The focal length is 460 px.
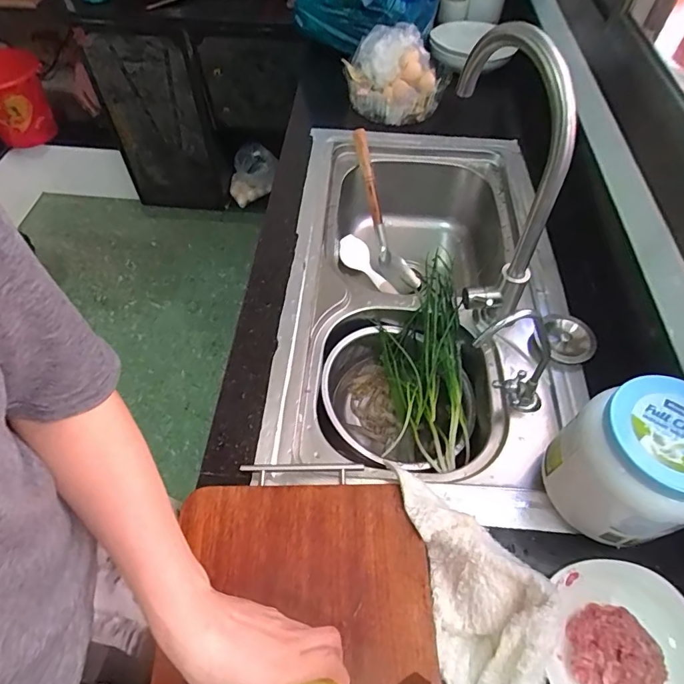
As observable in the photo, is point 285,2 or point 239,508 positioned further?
point 285,2

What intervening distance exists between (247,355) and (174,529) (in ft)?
1.080

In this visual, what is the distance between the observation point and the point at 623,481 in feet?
1.481

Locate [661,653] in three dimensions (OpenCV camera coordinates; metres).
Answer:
(0.312, 0.304, 0.452)

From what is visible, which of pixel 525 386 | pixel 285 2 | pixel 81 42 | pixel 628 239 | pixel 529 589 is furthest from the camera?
pixel 81 42

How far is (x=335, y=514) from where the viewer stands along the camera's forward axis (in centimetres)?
51.6

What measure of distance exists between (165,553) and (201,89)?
4.789ft

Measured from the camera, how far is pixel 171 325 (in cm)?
164.5

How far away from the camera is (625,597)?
483 millimetres

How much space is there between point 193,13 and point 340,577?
161.4cm

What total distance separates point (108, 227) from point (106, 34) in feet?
2.398

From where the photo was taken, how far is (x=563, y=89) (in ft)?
1.571

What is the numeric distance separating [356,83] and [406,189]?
0.807 ft

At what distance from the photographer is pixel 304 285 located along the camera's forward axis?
29.88 inches

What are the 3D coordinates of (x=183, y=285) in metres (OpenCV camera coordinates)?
(-0.595, -0.211, 1.733)

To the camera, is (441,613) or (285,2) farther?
(285,2)

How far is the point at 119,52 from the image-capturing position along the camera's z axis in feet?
4.530

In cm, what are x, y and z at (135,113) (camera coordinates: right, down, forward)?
(-66.3, -73.6, 148.7)

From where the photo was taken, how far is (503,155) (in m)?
1.016

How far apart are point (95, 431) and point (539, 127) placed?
1054 mm

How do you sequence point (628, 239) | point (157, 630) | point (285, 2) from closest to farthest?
point (157, 630)
point (628, 239)
point (285, 2)

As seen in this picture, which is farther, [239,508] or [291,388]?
[291,388]

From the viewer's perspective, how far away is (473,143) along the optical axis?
102.5 centimetres
